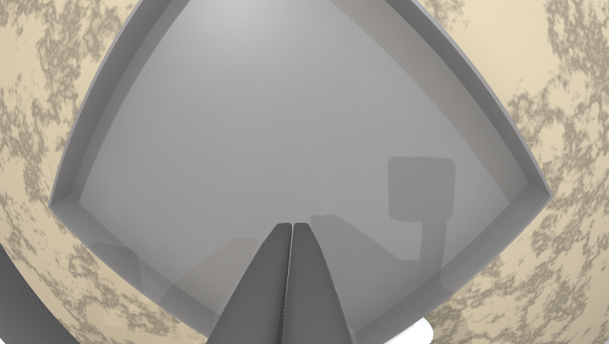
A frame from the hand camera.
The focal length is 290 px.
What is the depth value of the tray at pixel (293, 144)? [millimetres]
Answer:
164 millimetres.
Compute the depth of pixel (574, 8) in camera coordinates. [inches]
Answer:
4.9 inches.
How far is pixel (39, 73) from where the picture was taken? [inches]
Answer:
6.0 inches.
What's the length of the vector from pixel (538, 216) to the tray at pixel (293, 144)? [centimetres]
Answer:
20.3 centimetres.
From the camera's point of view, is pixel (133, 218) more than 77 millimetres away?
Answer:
Yes.
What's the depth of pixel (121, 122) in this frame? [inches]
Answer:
6.4 inches.
